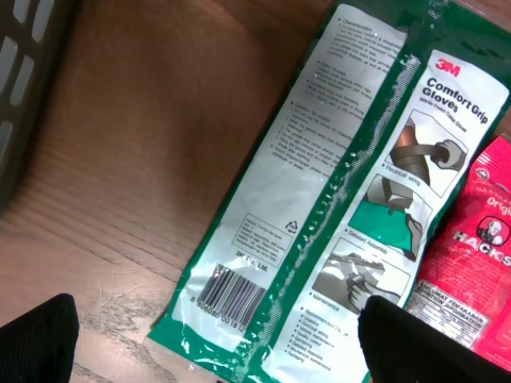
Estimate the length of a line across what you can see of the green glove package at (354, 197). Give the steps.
Physical span ≈ 12.6 cm
Edge pixels: (259, 146), (428, 238)
Apparent span = √((428 − 259)² + (238 − 146)²) = 192 px
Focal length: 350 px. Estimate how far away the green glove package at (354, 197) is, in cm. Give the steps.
Depth = focal length × physical span ÷ apparent span = 350 × 12.6 ÷ 192 = 23.0 cm
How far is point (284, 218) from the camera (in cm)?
22.7
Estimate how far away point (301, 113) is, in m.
0.230
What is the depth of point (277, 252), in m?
0.226
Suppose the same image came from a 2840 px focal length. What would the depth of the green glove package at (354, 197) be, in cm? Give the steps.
Depth = focal length × physical span ÷ apparent span = 2840 × 12.6 ÷ 192 = 186.4 cm
